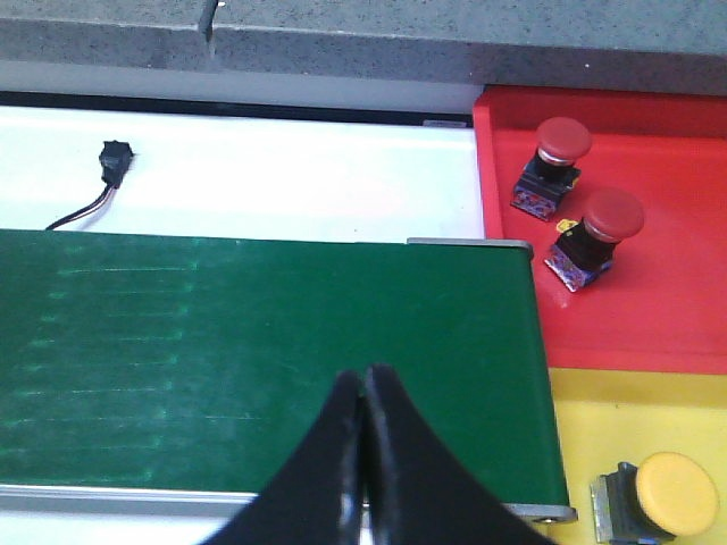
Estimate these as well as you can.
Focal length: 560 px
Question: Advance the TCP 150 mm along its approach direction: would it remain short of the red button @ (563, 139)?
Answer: Yes.

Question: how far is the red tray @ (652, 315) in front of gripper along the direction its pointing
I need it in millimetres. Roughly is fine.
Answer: 263

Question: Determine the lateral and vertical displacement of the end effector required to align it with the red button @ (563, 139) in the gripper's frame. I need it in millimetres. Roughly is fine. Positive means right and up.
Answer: [134, 13]

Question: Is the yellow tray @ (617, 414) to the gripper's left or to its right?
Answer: right

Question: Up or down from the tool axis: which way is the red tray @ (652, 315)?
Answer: down

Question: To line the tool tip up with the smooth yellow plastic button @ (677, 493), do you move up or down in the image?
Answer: down

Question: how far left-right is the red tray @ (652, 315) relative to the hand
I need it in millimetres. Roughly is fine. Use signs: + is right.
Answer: 202

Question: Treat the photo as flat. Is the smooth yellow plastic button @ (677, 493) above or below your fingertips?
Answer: Below.

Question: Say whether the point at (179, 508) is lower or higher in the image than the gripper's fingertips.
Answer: Lower.

